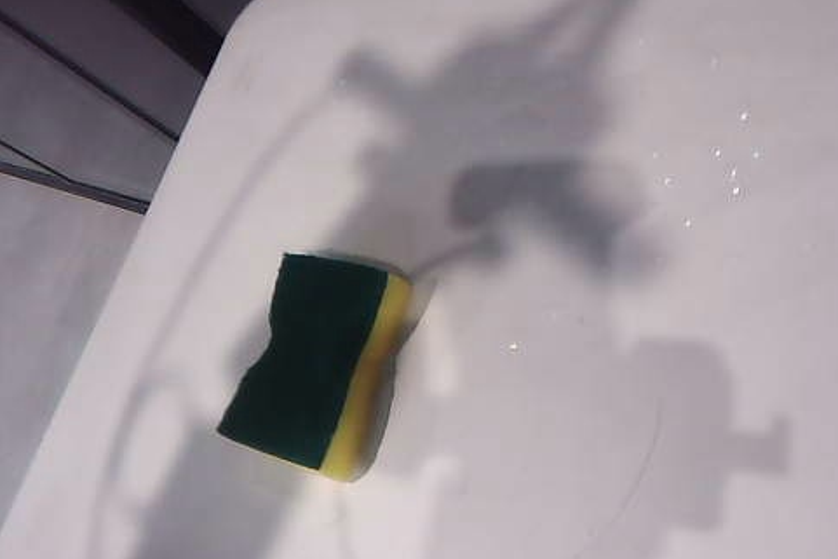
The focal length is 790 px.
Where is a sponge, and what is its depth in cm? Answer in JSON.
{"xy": [316, 363], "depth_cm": 38.8}
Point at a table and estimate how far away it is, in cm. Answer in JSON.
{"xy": [765, 467], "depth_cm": 29.0}
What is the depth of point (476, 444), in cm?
35.6
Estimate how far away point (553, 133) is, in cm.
38.1
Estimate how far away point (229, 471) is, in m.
0.436
